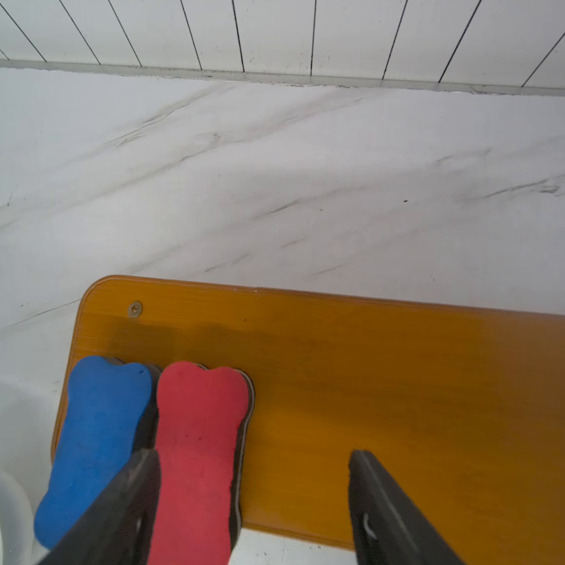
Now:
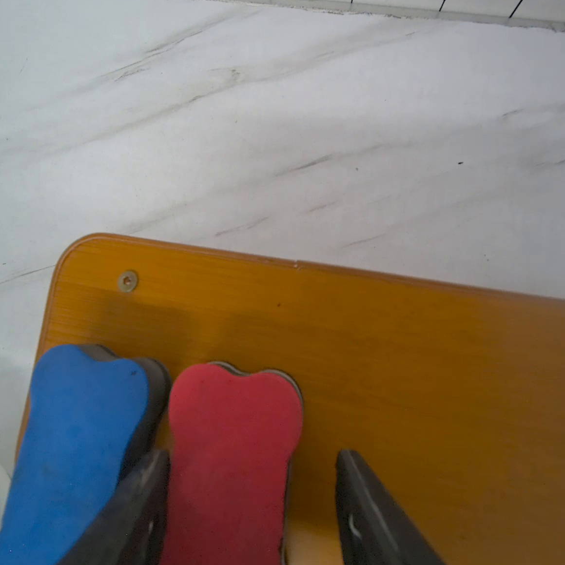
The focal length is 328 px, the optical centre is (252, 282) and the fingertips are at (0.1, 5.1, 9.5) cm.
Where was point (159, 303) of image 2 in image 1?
[158, 324]
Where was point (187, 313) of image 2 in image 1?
[179, 330]
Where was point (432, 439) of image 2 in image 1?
[362, 411]
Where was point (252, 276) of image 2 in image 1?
[225, 300]
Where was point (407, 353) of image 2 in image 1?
[340, 349]
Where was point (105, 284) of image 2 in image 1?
[117, 313]
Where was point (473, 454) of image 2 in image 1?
[392, 420]
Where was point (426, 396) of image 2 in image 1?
[355, 380]
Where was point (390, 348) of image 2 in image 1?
[328, 347]
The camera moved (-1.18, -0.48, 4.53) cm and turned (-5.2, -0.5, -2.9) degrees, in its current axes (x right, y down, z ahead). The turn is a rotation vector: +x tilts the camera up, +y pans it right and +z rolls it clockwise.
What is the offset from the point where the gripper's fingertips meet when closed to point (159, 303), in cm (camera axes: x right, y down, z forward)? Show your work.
Match in image 1: (158, 324)
Lens distortion: small, but non-square pixels can throw off triangulation
Depth ≈ 12.1 cm
Right of the camera = (x − centre x) × depth ÷ focal length = (159 − 252) × 12.1 ÷ 328 = -3.4 cm
Down from the camera = (y − centre y) × depth ÷ focal length = (303 − 282) × 12.1 ÷ 328 = 0.8 cm
From the fingertips = (right, down, depth) − fingertips = (-3.4, 0.8, 12.1) − (0.1, 5.1, 9.5) = (-3.5, -4.3, 2.6) cm
Would the fingertips close on that exact spot? no
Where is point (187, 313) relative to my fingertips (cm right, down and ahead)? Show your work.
Match in image 1: (179, 330)
Lens distortion: small, but non-square pixels can throw off triangulation
Depth ≈ 12.0 cm
Right of the camera = (x − centre x) × depth ÷ focal length = (187 − 252) × 12.0 ÷ 328 = -2.4 cm
Down from the camera = (y − centre y) × depth ÷ focal length = (313 − 282) × 12.0 ÷ 328 = 1.1 cm
From the fingertips = (right, down, depth) − fingertips = (-2.4, 1.1, 12.0) − (0.1, 5.1, 9.5) = (-2.5, -4.0, 2.5) cm
Would the fingertips close on that exact spot? no
